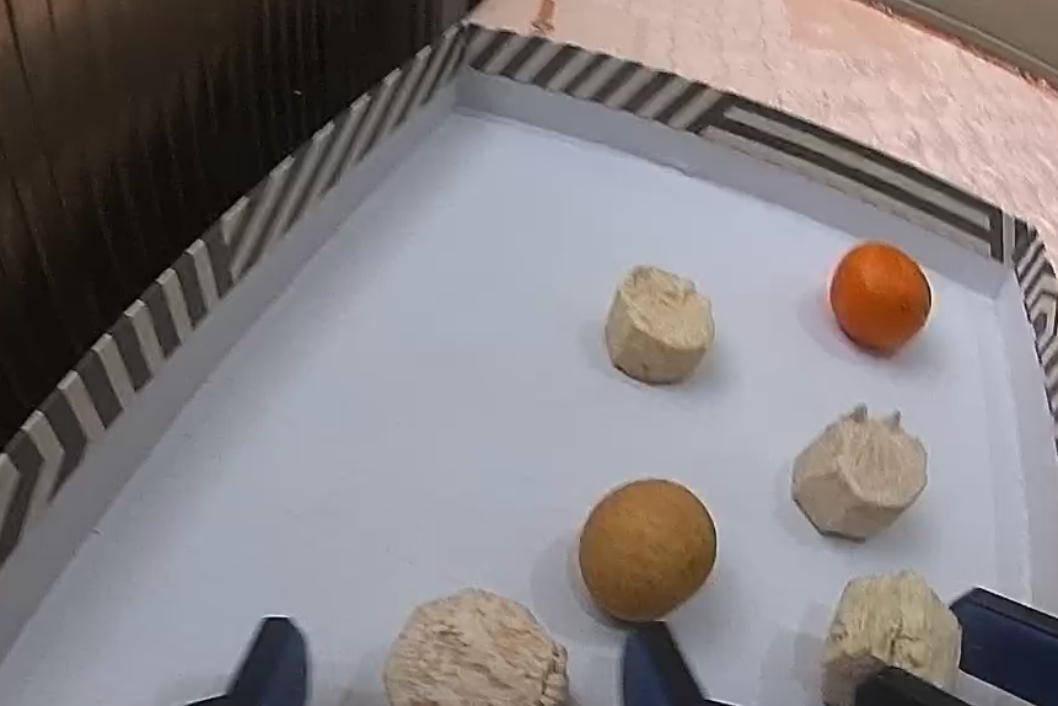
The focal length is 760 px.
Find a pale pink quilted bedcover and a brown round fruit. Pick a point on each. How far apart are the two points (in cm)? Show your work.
Pale pink quilted bedcover: pixel (836, 42), depth ≈ 38.8 cm
Brown round fruit: pixel (651, 536), depth ≈ 13.2 cm
Difference in the image plane ≈ 34.9 cm
Depth difference = 38.8 - 13.2 = 25.6 cm
Straight-line distance = √(difference in the image plane² + depth difference²) = √(34.9² + 25.6²) = 43.3 cm
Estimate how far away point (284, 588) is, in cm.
14.8
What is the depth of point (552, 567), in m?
0.154
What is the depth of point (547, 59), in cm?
24.0
